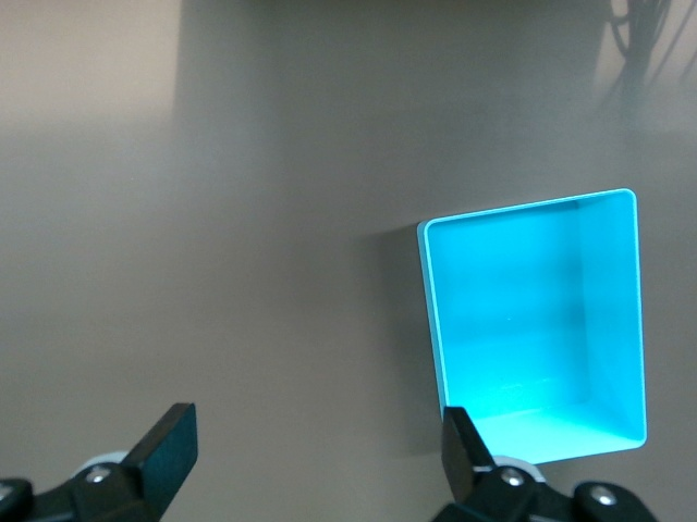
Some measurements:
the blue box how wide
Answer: 23.9 centimetres
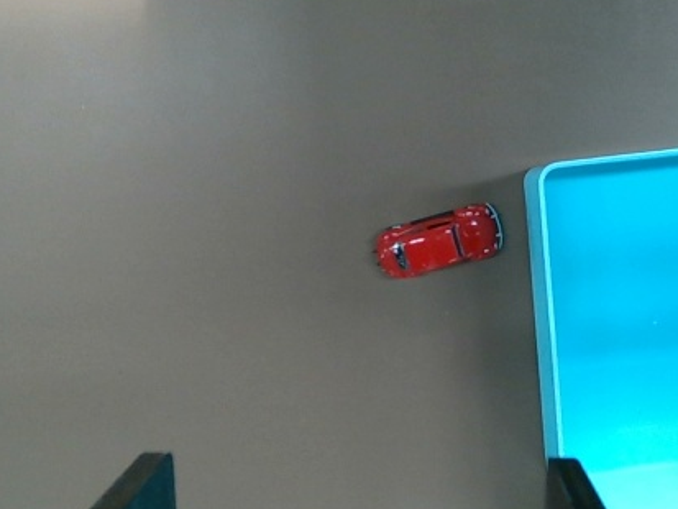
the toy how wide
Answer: 4.4 centimetres
